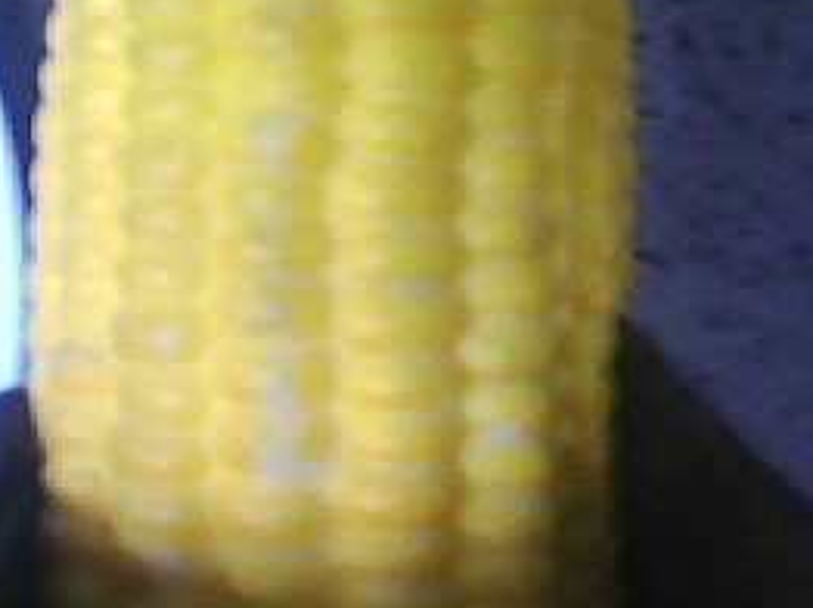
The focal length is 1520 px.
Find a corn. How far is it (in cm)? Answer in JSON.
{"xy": [333, 169], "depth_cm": 9.2}
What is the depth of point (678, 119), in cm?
21.8
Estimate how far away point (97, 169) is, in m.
0.099
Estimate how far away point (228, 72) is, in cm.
9.5
